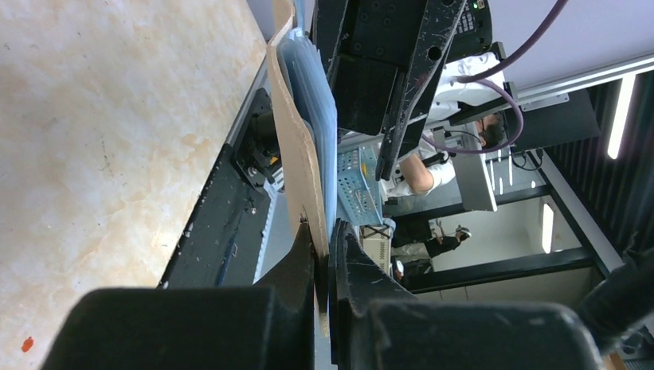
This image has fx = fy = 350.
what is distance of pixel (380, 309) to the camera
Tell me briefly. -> About 34mm.
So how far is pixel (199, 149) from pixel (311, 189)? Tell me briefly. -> About 301mm.
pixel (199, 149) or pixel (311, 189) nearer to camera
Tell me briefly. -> pixel (311, 189)
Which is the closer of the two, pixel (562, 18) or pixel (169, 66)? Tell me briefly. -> Pixel (169, 66), it seems.
